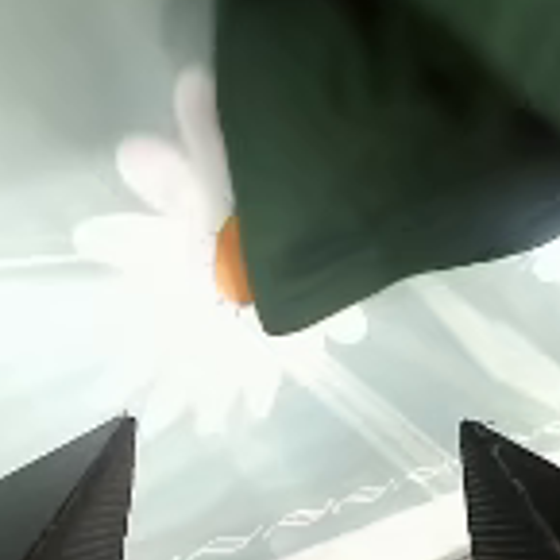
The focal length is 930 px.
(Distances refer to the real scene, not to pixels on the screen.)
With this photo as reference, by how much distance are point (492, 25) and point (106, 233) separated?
0.126m

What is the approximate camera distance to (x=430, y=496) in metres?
0.385

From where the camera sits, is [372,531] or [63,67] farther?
[372,531]

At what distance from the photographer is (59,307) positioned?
8.24 inches

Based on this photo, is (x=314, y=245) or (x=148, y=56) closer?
(x=148, y=56)

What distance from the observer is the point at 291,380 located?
27.9 cm

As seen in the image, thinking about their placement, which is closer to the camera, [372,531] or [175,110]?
[175,110]

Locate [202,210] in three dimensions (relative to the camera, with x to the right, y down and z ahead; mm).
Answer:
(-18, -17, 224)

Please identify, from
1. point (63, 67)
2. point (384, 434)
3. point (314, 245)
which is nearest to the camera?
point (63, 67)

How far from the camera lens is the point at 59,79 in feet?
0.604

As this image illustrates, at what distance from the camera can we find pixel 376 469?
0.341m

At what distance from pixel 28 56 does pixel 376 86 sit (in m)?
0.095

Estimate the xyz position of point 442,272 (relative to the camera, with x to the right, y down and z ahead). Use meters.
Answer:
(0.053, -0.003, 0.305)

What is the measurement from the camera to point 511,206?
30.3 cm

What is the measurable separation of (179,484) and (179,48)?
129 millimetres

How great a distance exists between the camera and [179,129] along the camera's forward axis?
0.208m

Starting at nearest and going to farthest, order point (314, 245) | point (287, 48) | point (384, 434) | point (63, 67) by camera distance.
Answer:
point (63, 67), point (287, 48), point (314, 245), point (384, 434)

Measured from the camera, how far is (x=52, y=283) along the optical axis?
0.672 feet

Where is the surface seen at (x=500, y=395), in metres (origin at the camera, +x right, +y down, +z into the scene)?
(0.091, 0.048, 0.380)

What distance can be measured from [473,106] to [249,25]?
0.293 feet

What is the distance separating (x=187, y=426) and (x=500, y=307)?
141 millimetres

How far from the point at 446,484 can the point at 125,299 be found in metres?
0.215

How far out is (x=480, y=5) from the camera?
25.2cm
